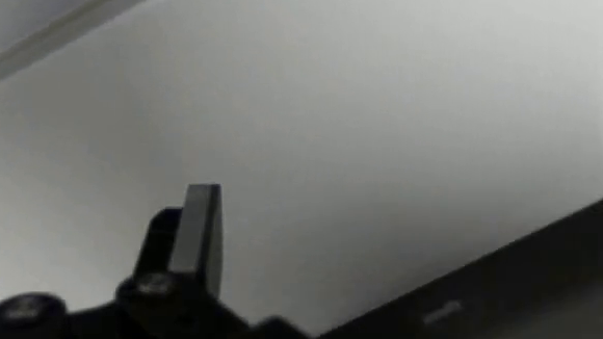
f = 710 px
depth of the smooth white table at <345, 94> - 417 millimetres
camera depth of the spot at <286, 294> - 500 millimetres
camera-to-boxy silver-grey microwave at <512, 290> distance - 479 millimetres
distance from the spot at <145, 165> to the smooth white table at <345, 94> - 125 millimetres
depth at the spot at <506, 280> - 487 millimetres
